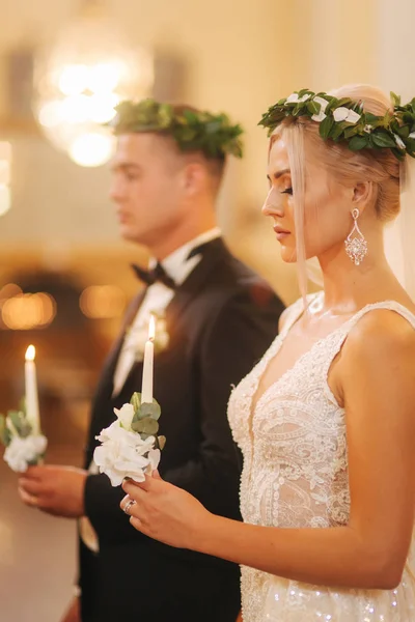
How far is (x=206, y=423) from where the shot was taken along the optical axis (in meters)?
2.42

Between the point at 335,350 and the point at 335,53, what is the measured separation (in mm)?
5022

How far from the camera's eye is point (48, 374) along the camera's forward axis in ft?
30.6

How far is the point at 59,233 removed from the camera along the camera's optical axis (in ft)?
31.0

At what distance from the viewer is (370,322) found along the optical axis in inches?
62.6

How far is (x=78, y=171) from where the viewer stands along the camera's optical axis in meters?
9.47

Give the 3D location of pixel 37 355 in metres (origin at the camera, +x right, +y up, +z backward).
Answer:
(-2.02, -0.53, -9.61)

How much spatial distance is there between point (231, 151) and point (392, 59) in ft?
2.16

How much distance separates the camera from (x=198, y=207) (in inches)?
113

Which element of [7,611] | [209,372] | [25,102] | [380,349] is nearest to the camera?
[380,349]

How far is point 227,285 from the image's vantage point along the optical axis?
2.62 meters

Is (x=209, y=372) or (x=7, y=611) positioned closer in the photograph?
(x=209, y=372)

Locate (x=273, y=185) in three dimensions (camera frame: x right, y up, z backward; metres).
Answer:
(0.15, 0.28, -1.81)

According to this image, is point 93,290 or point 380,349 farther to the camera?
point 93,290

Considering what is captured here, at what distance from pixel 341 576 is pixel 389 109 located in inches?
39.8

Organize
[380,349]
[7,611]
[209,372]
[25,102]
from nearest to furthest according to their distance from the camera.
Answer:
[380,349]
[209,372]
[7,611]
[25,102]

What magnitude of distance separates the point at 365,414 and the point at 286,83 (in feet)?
27.1

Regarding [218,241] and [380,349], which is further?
[218,241]

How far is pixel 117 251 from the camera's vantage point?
371 inches

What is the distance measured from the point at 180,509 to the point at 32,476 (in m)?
1.05

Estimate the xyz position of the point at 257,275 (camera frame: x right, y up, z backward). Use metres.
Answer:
(0.17, 0.12, -2.75)

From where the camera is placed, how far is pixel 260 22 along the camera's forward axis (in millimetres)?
9141

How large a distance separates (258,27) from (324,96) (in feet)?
25.8
